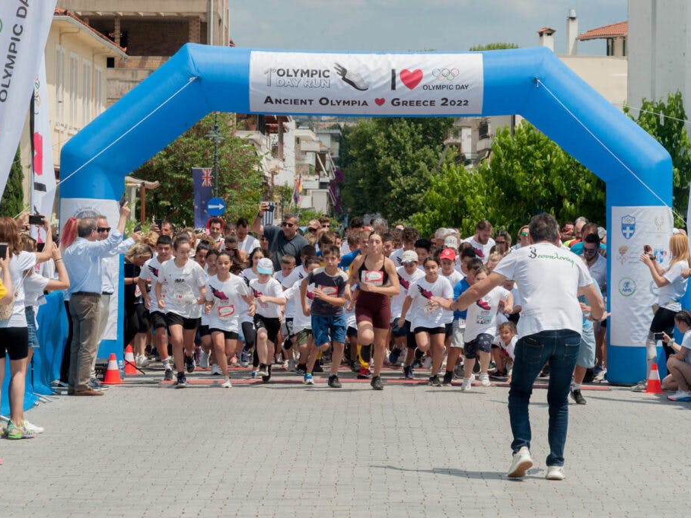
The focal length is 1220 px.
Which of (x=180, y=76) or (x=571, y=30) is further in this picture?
(x=571, y=30)

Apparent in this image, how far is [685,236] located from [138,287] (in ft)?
24.2

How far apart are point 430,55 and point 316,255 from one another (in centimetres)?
301

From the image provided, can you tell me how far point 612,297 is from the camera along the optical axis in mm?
15416

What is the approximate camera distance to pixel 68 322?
14.1m

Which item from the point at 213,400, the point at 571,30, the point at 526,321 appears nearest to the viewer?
the point at 526,321

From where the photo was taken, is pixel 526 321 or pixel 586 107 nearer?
pixel 526 321

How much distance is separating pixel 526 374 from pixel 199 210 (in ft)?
84.2

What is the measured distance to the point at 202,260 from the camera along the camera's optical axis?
17.0 meters

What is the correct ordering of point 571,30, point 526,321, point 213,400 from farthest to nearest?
point 571,30
point 213,400
point 526,321

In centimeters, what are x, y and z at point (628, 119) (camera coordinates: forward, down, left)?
(1539, -176, -356)

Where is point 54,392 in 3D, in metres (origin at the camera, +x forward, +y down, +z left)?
(13.83, 1.51, 3.29)

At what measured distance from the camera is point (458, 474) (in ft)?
29.0

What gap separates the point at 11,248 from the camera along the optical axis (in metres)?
9.91

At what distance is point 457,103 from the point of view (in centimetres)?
1581

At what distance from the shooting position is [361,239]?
15.9m

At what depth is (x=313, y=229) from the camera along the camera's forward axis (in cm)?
1894

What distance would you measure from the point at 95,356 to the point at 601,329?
6760 millimetres

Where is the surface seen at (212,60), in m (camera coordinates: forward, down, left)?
(15.54, -2.52, 1.69)

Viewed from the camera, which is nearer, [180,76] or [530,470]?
[530,470]

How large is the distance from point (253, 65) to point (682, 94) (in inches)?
1017

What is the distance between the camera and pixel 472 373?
16.0 metres

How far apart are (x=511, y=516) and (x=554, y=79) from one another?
29.8 feet
